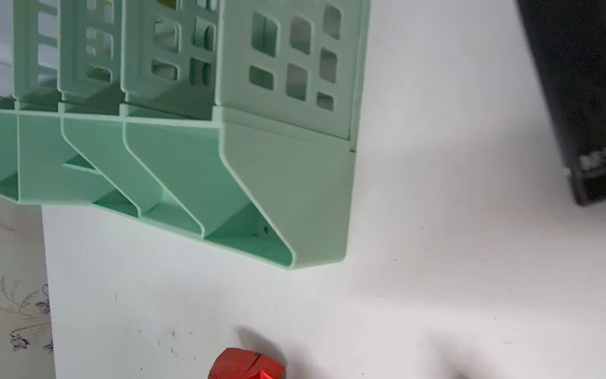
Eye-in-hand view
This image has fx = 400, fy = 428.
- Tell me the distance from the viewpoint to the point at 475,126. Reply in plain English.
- Looking through the camera, the point at 475,126 is about 18cm away.
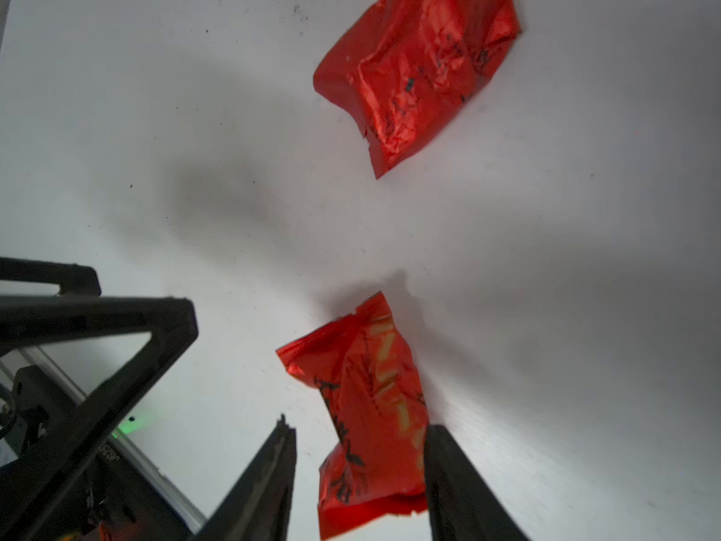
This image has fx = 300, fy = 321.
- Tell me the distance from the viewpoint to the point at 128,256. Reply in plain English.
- Looking through the camera, the point at 128,256 is about 20cm away.
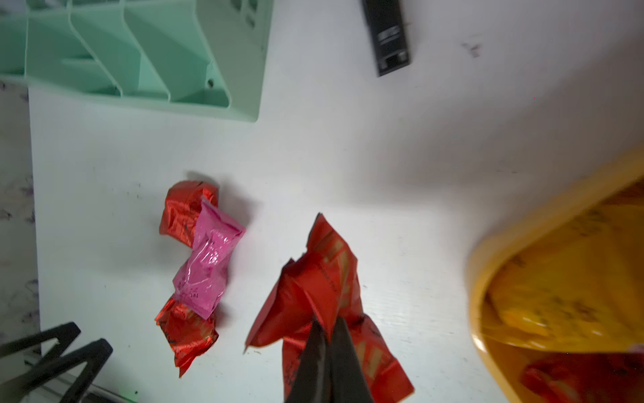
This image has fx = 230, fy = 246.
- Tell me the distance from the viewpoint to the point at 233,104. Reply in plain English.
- Looking through the camera, the point at 233,104 is about 21cm away.
